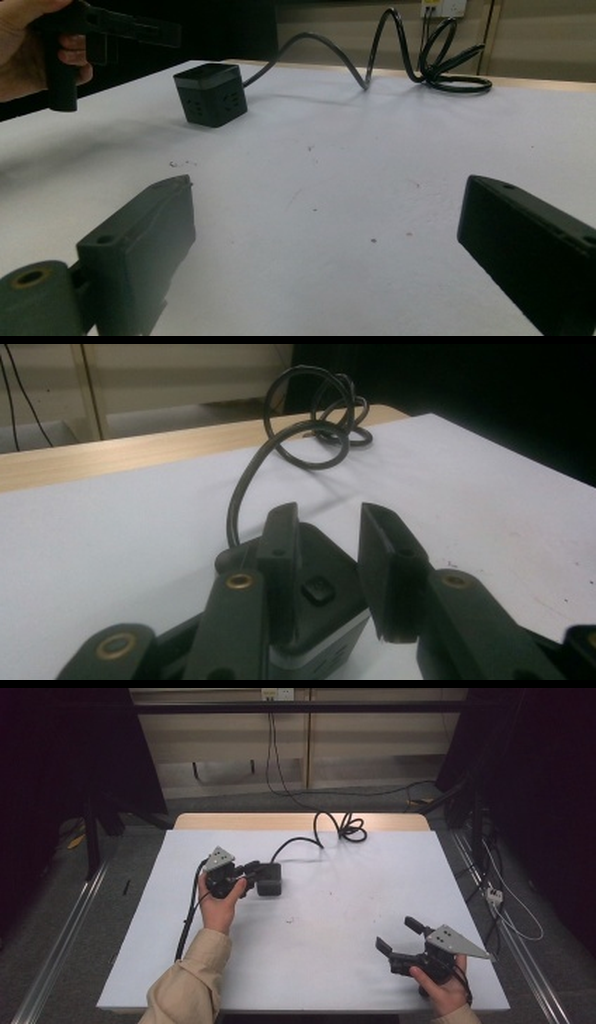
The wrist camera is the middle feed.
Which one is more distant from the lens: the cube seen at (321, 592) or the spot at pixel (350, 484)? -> The spot at pixel (350, 484)
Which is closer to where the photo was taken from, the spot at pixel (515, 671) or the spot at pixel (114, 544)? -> The spot at pixel (515, 671)
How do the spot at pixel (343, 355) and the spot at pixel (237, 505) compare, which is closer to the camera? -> The spot at pixel (237, 505)
